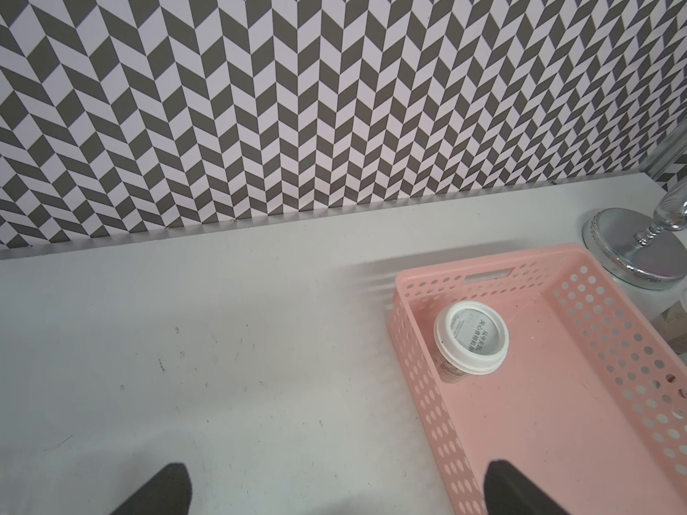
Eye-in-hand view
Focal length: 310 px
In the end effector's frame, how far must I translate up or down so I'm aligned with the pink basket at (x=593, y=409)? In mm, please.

185 mm down

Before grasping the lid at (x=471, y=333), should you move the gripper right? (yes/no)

Yes

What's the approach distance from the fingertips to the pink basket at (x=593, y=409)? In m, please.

About 0.198 m

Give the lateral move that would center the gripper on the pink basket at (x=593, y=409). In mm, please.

317 mm right

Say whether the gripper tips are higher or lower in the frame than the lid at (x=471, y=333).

Lower

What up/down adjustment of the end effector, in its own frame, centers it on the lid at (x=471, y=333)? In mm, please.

89 mm down

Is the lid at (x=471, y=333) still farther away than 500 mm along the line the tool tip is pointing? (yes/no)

No

